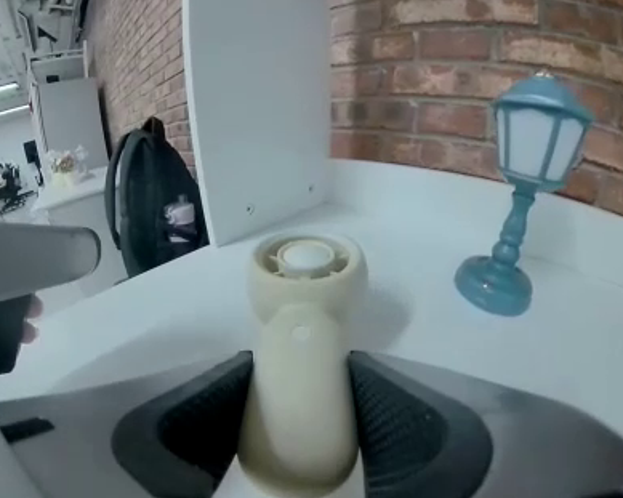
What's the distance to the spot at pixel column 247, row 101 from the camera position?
It's roughly 25.2 cm from the lens.
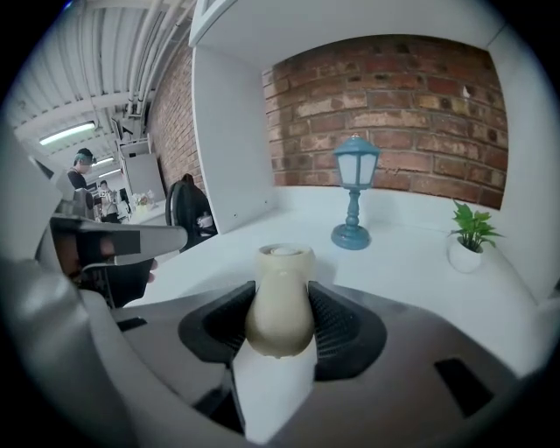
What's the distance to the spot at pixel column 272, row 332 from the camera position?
It's roughly 7.3 cm from the lens.
